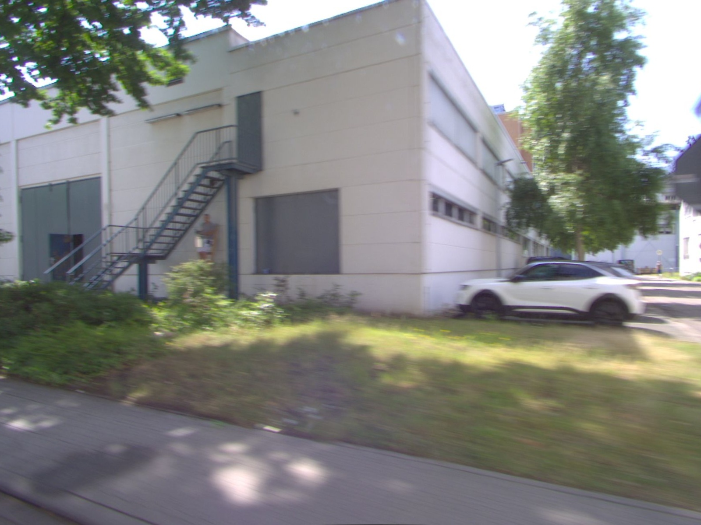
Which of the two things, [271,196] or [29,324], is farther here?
[271,196]

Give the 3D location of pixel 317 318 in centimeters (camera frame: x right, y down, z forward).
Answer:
(-68, 115, 920)

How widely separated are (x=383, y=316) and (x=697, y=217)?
7.37 metres

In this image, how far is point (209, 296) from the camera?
393 inches

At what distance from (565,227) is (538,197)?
3796mm

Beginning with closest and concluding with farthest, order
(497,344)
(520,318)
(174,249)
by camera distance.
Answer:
1. (497,344)
2. (520,318)
3. (174,249)

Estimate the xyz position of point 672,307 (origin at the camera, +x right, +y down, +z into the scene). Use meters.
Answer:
(11.79, 1.58, 15.10)

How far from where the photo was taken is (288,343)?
22.8 feet

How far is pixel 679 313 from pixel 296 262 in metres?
12.2

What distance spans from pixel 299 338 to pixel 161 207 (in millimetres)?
10766

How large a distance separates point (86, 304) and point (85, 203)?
11683 millimetres

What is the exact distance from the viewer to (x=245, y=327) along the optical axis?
8295 mm

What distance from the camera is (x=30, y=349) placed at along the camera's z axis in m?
6.16

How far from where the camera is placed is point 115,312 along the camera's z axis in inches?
310

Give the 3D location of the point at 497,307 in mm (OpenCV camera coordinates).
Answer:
(3423, 1002, 9823)

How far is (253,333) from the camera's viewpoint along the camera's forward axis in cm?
783

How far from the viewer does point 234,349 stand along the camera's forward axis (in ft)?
21.9

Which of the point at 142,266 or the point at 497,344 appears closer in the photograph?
the point at 497,344

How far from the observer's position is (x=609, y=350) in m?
6.28

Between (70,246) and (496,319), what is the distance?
16.9 meters

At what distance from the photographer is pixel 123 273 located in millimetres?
13594

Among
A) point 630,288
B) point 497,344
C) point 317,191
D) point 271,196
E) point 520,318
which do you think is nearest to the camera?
point 497,344

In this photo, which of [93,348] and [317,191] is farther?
[317,191]
